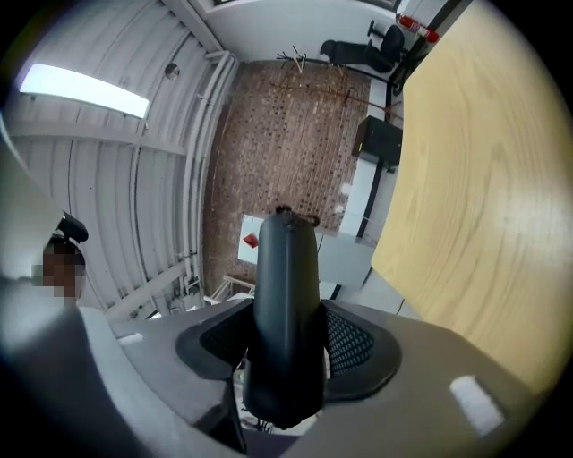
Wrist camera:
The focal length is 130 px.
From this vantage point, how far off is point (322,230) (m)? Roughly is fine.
Close to 1.5 meters.

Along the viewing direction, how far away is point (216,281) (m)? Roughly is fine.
I'd estimate 2.4 meters.

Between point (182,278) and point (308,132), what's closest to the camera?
Point (308,132), by the look of it.

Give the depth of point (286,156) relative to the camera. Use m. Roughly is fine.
Approximately 1.7 meters.

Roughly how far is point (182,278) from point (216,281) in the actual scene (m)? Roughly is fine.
Straight line: 0.6 meters.

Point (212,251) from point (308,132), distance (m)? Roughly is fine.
Looks like 2.4 meters.

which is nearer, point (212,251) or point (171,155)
Point (171,155) is nearer.

